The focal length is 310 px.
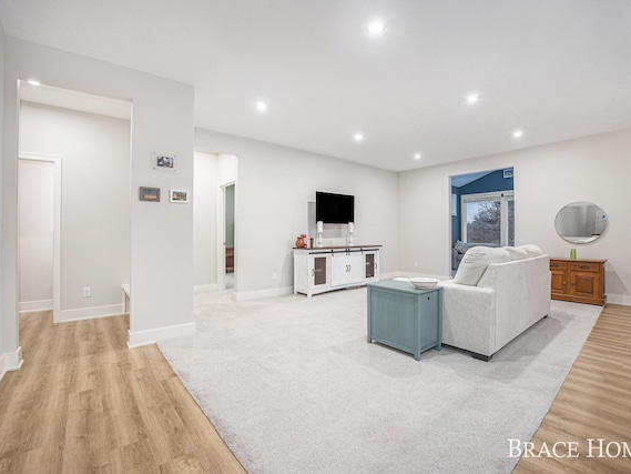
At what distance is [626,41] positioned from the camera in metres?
2.54

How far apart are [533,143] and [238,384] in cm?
613

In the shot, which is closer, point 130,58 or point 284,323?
point 130,58

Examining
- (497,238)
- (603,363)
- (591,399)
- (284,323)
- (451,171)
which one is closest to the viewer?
(591,399)

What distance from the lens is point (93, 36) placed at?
2.64 metres

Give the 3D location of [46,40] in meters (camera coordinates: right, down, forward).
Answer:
(-2.27, -1.66, 2.71)

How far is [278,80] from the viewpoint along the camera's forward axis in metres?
3.35

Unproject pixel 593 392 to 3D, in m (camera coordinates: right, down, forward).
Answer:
(1.94, 1.08, 2.11)

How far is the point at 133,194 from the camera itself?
10.3ft

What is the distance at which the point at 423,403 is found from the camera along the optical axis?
2.00 m

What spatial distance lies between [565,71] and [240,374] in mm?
4133

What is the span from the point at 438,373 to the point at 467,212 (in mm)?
7960

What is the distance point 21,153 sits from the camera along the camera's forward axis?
3.83 meters

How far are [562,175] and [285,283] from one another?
17.3 feet

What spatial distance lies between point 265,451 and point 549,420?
1659 millimetres

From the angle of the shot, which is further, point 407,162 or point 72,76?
point 407,162

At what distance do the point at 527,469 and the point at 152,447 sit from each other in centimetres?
185

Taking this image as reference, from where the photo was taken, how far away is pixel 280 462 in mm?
1516

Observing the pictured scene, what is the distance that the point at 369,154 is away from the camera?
6448mm

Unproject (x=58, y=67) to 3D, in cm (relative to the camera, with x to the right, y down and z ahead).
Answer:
(-228, -151, 285)

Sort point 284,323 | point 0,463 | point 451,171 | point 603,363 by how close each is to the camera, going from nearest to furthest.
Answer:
point 0,463 → point 603,363 → point 284,323 → point 451,171

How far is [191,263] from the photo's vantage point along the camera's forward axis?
3.45 meters

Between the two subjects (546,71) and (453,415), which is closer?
(453,415)
